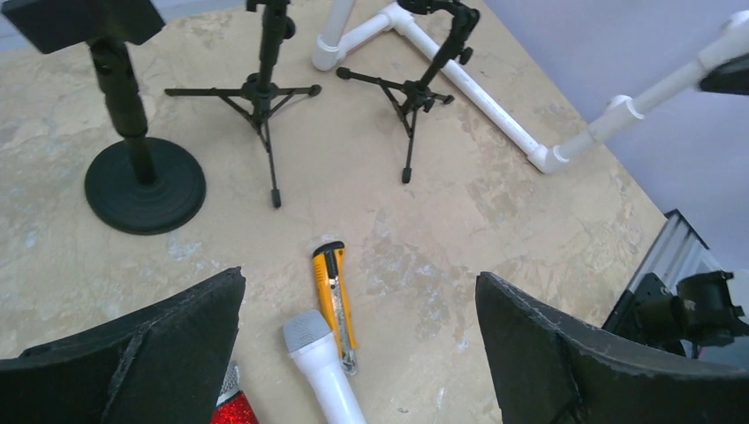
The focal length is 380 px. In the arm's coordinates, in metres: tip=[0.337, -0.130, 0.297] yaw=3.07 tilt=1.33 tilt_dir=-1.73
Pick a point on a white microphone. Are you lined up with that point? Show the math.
White microphone: pixel (307, 333)
Where the gripper would land if lowered straight down: (272, 357)
Error right in the image: about 0.025 m
Error up in the image: about 0.019 m
Image right, in the arm's axes = (cos(yaw), sin(yaw)) = (cos(3.07), sin(3.07)) = (-0.997, 0.072)
Image up, in the arm's axes = (-sin(yaw), cos(yaw)) = (-0.072, -0.997)
Move = error right * image right + error up * image up = 0.025 * (-0.997, 0.072) + 0.019 * (-0.072, -0.997) = (-0.026, -0.017) m
Goal = tip + move = (0.337, -0.130) + (-0.026, -0.017) = (0.311, -0.147) m
Length of the move = sqrt((-0.026)^2 + (-0.017)^2) = 0.031 m
Lined up (within 0.02 m)? 0.031 >= 0.02, so no
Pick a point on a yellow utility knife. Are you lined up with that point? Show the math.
Yellow utility knife: pixel (329, 253)
Where the gripper would land if lowered straight down: (272, 357)
Error right in the image: about 0.046 m
Error up in the image: about 0.111 m
Image right, in the arm's axes = (cos(yaw), sin(yaw)) = (cos(3.07), sin(3.07)) = (-0.997, 0.072)
Image up, in the arm's axes = (-sin(yaw), cos(yaw)) = (-0.072, -0.997)
Move = error right * image right + error up * image up = 0.046 * (-0.997, 0.072) + 0.111 * (-0.072, -0.997) = (-0.054, -0.107) m
Goal = tip + move = (0.337, -0.130) + (-0.054, -0.107) = (0.283, -0.237) m
Length of the move = sqrt((-0.054)^2 + (-0.107)^2) = 0.120 m
Lined up (within 0.02 m)? 0.120 >= 0.02, so no
